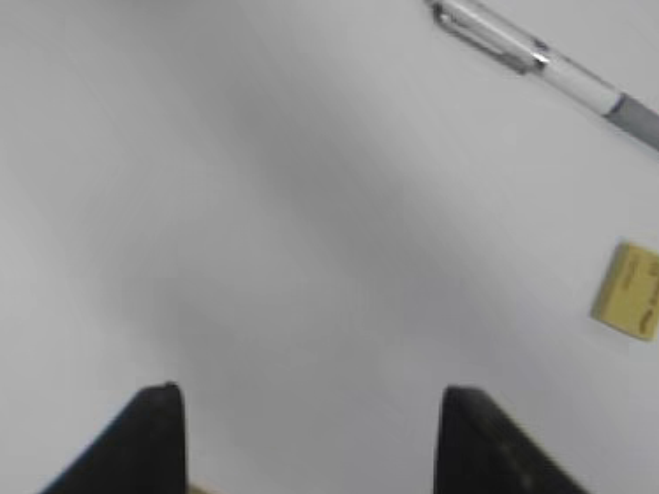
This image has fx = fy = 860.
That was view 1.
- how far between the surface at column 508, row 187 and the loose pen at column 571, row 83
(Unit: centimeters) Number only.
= 4.8
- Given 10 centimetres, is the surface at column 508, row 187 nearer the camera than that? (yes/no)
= No.
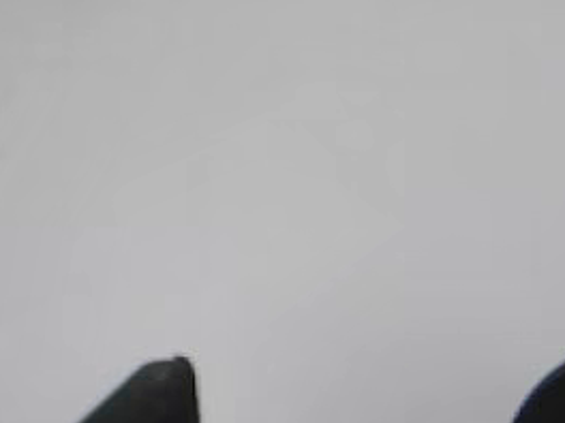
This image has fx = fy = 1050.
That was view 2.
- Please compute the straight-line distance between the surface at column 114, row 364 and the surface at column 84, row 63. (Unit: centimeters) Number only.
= 11.4
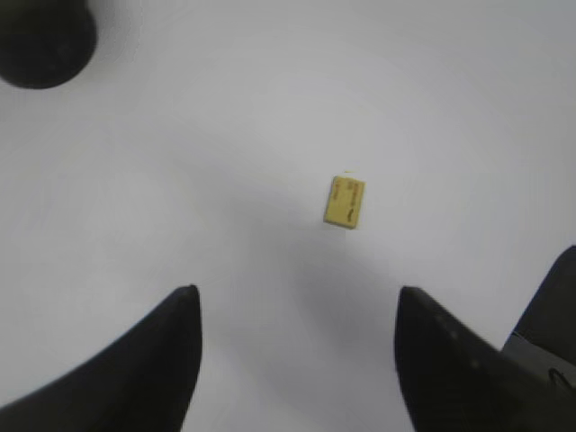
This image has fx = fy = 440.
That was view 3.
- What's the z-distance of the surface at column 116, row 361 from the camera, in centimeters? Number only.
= 8.1
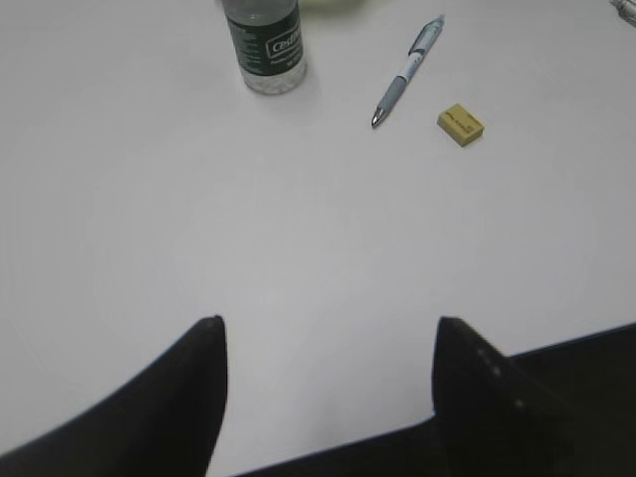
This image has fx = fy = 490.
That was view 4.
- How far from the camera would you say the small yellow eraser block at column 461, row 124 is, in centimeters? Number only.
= 39.7
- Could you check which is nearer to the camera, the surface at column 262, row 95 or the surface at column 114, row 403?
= surface at column 114, row 403
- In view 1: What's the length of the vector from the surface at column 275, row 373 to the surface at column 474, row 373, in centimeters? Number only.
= 7.6
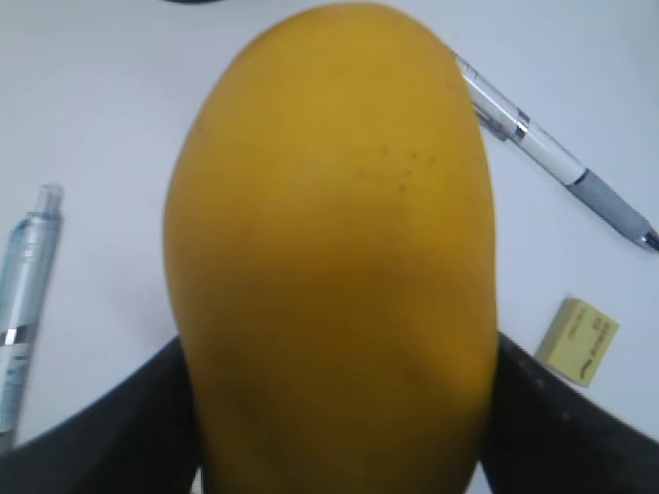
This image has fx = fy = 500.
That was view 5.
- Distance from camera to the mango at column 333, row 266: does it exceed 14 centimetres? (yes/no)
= No.
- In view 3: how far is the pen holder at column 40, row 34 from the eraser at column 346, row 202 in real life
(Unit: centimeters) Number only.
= 21.4
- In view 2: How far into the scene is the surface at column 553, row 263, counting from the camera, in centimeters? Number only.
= 33.8
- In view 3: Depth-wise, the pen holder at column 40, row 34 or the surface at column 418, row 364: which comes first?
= surface at column 418, row 364
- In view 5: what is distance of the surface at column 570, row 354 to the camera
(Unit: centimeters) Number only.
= 21.4
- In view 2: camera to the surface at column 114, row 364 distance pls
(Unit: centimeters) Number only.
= 34.2
